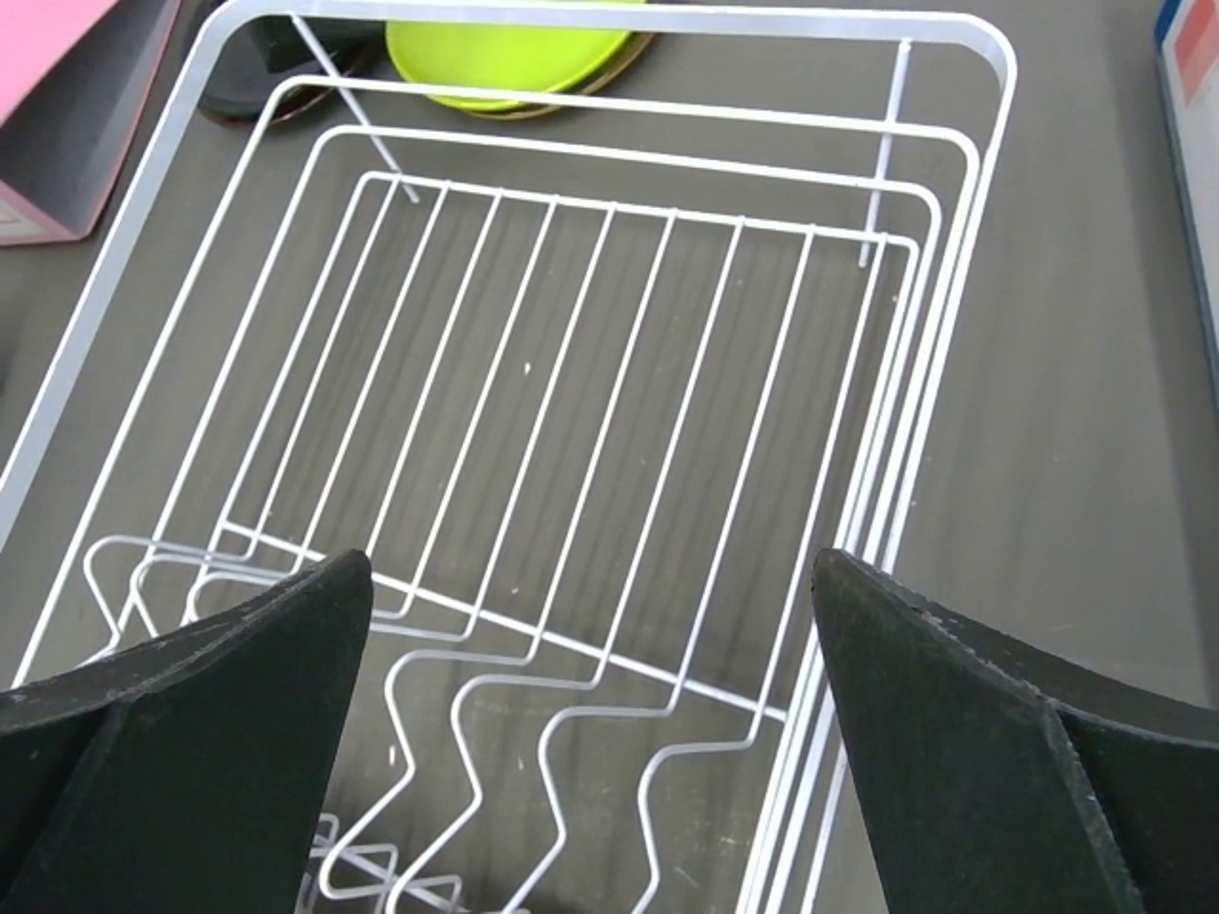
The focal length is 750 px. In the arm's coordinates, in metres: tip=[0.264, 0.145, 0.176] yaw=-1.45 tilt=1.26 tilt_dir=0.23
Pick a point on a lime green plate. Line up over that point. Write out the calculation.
Lime green plate: pixel (522, 58)
Where the gripper would land: (732, 654)
Gap right in the image ≈ -0.092 m
Gap up in the image ≈ 0.326 m
Image right, in the arm's axes = (cos(yaw), sin(yaw)) = (cos(-1.45), sin(-1.45)) = (0.121, -0.993)
Image up, in the arm's axes = (-sin(yaw), cos(yaw)) = (0.993, 0.121)
Move = gap right × image right + gap up × image up = -0.092 × (0.121, -0.993) + 0.326 × (0.993, 0.121) = (0.313, 0.131) m
New position = tip + move = (0.264, 0.145) + (0.313, 0.131) = (0.577, 0.276) m
Length of the move = √(0.313² + 0.131²) = 0.339 m
Already lined up (within 0.02 m)? 0.339 ≥ 0.02, so no
